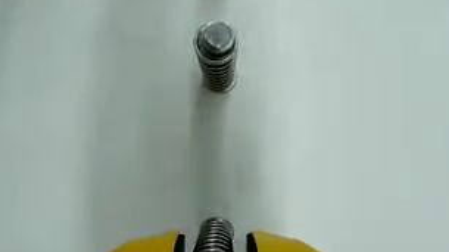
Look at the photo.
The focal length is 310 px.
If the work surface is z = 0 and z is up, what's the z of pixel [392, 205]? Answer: Relative to the work surface, the height of pixel [392, 205] is 0 millimeters.
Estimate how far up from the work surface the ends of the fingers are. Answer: The fingertips are 25 millimeters off the work surface.
